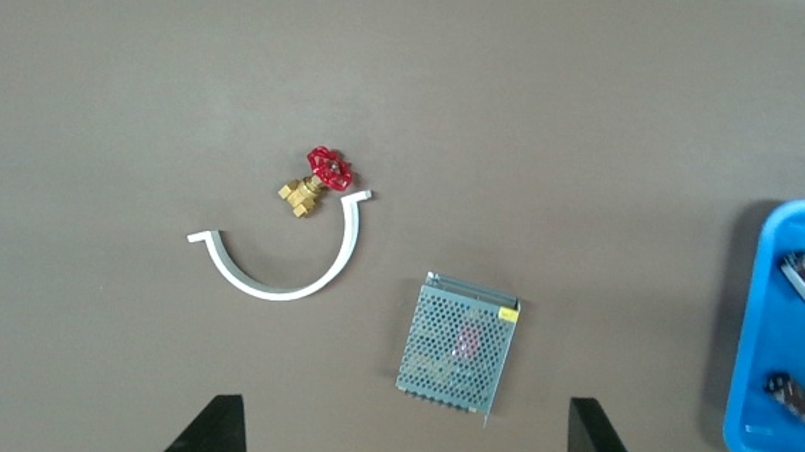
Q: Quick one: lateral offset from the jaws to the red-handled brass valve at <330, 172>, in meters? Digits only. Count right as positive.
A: -0.098
